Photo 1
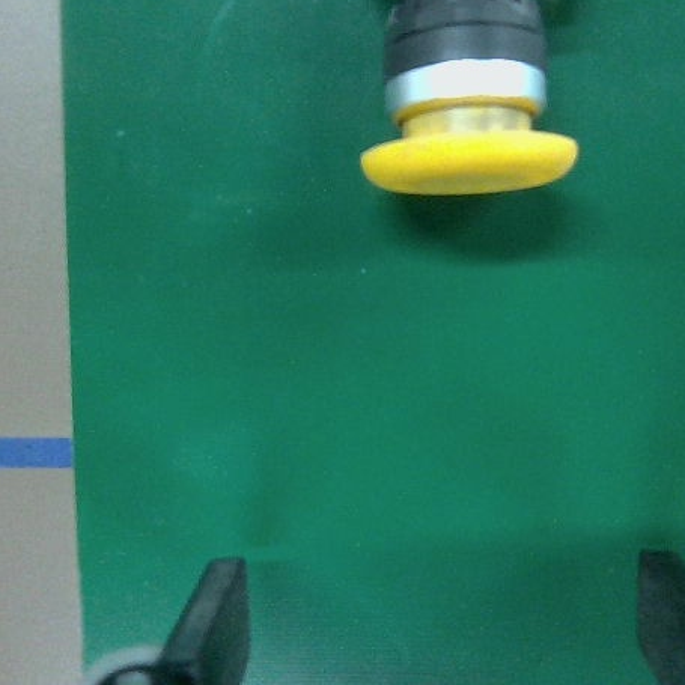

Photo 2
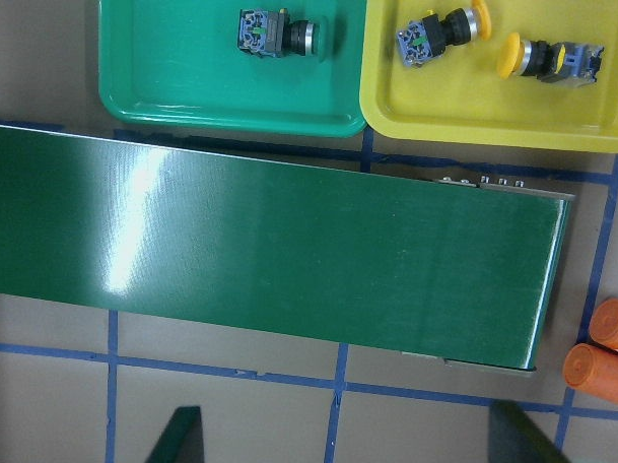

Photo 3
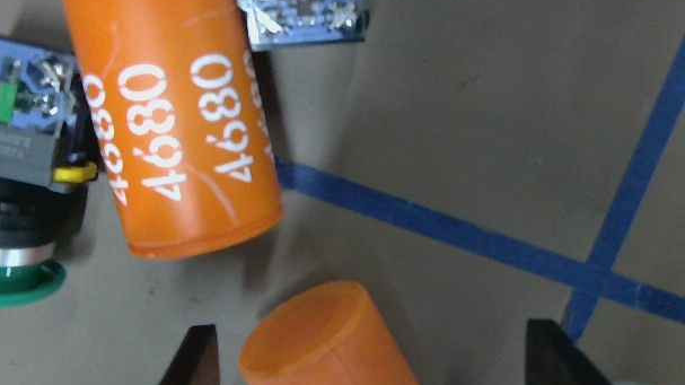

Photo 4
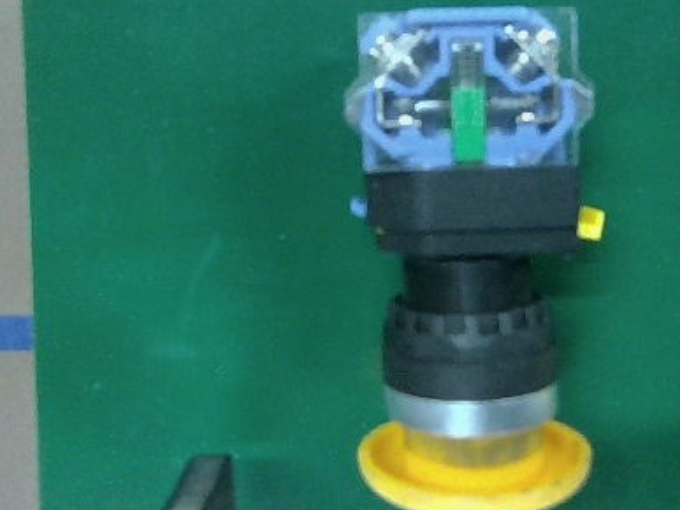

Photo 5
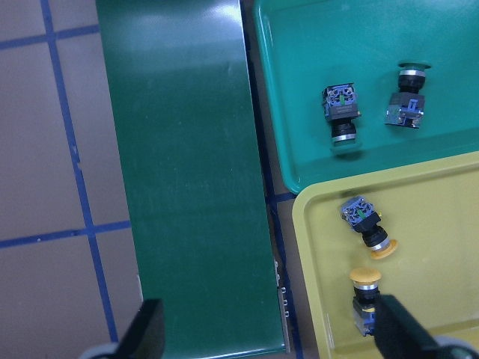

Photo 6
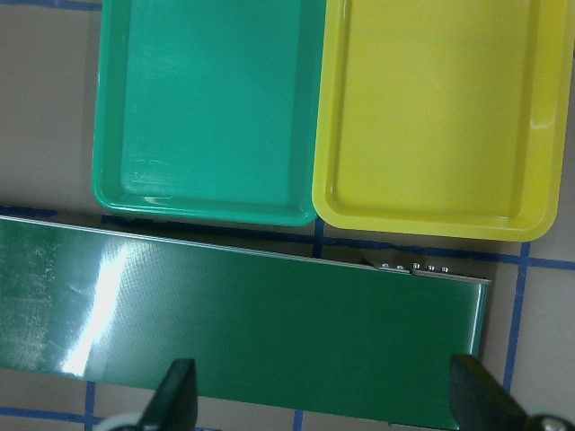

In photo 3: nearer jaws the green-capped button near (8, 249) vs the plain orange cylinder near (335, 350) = The plain orange cylinder.
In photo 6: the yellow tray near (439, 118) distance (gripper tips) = 38.7 cm.
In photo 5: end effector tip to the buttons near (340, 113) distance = 30.7 cm.
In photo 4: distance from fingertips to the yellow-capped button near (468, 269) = 5.7 cm.
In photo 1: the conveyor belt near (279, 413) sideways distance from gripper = 3.5 cm to the left.
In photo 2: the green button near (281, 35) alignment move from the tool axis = 3.6 cm to the left, then 21.7 cm up.
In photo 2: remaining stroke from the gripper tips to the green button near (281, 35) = 27.1 cm.
